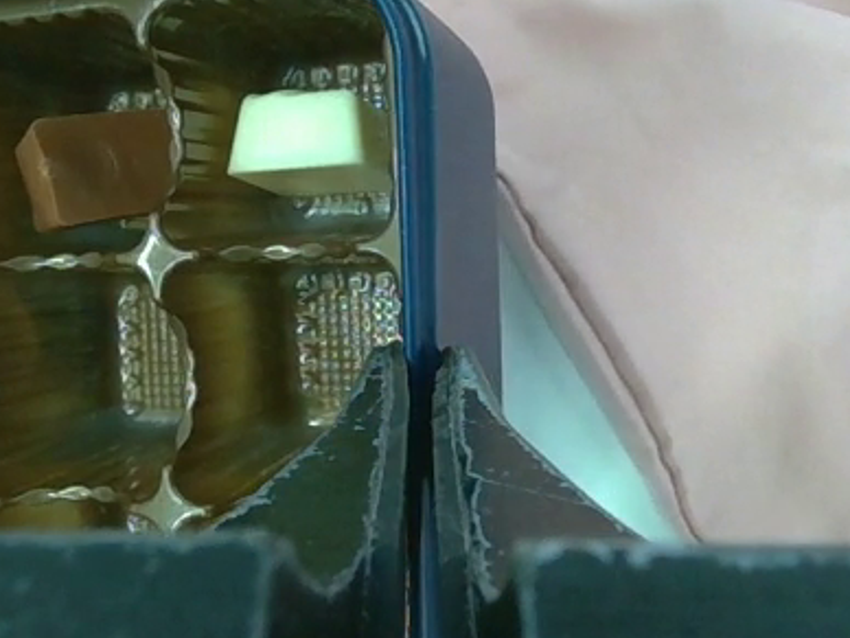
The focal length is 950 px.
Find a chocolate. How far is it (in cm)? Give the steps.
Location: (93, 156)
Opposite edges: (89, 116), (105, 217)
Size in the image = √((105 − 89)² + (217 − 116)²) = 102 px
Actual size ≈ 2.0 cm
Depth = focal length × actual size ÷ size in the image = 950 × 2.0 ÷ 102 = 18.6 cm
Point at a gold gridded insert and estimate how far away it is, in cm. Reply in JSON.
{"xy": [196, 288], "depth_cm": 18.5}
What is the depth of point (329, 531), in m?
0.077
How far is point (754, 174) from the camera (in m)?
0.303
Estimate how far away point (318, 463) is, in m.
0.095
